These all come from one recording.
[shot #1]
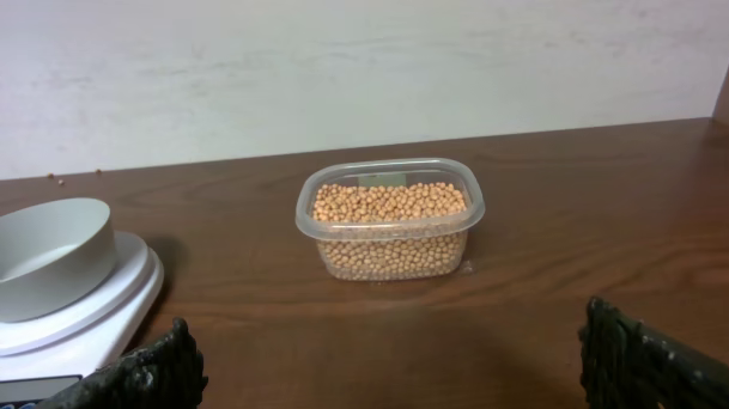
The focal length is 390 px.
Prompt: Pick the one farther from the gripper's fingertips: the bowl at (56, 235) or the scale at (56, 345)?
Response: the bowl

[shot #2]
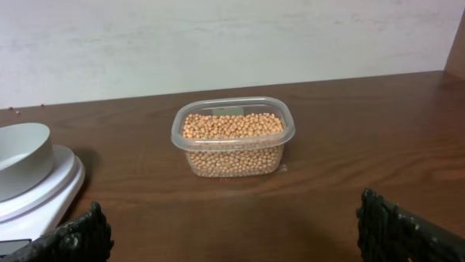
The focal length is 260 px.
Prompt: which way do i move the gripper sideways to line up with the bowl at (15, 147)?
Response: left

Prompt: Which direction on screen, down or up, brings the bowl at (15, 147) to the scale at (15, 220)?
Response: down

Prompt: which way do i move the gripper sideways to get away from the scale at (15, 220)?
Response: right

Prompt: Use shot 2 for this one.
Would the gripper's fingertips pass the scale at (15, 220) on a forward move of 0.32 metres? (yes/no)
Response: yes

